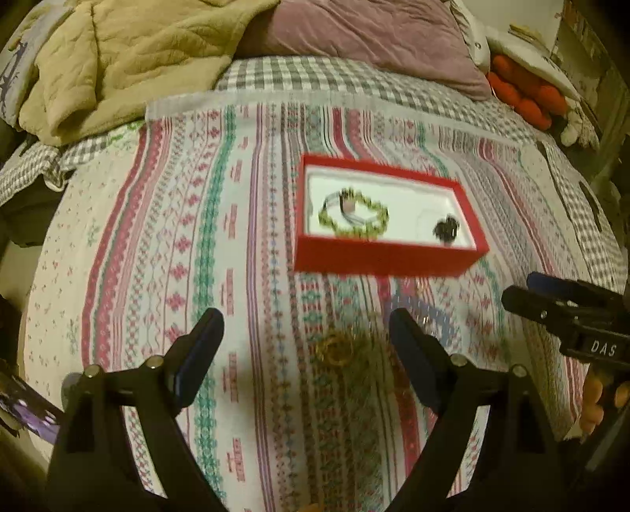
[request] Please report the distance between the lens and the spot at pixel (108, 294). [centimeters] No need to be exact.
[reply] 18 centimeters
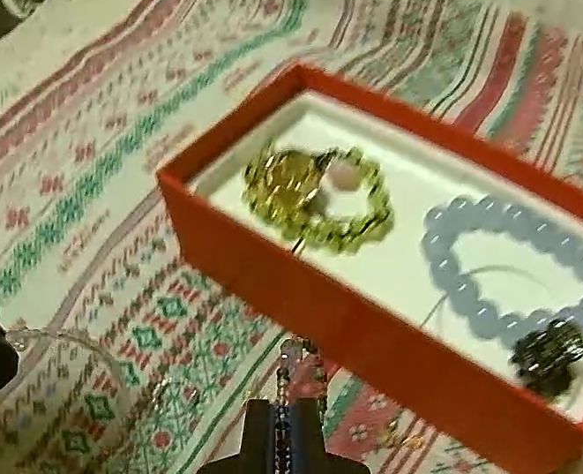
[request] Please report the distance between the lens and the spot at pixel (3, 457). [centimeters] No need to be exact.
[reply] 19 centimeters
